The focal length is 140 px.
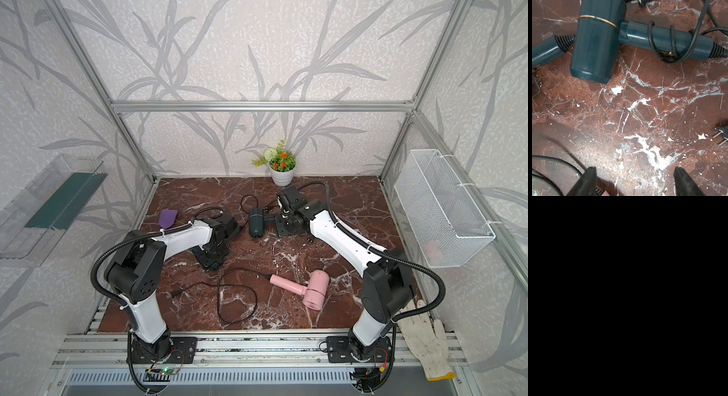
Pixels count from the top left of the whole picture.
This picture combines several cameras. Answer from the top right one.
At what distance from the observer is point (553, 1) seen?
0.883 feet

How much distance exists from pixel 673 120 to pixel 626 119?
3.09 inches

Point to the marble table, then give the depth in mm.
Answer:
[654, 101], 236 mm

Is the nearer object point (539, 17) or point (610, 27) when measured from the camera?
point (610, 27)

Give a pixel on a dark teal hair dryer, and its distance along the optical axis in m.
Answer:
(596, 32), 0.190 m

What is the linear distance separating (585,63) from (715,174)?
0.827 ft

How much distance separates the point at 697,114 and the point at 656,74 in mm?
89

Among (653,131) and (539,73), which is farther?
(539,73)

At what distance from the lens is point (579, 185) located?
78 millimetres

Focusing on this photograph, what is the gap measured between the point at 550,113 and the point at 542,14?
180 millimetres

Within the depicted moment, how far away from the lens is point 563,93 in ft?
0.875

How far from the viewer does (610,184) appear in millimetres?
251

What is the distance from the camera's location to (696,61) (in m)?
0.223

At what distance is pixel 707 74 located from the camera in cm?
22.0

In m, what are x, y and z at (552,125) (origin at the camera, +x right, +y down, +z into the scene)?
(-0.146, 0.047, 0.271)

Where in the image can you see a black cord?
[672,38]

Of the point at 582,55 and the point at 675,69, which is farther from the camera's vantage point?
the point at 675,69

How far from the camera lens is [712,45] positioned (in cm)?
18.6

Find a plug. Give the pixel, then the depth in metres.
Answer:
[725, 134], 0.204 metres

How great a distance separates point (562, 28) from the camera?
266 millimetres

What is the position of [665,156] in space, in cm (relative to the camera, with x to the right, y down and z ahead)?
(5.9, 8.9, 23.3)
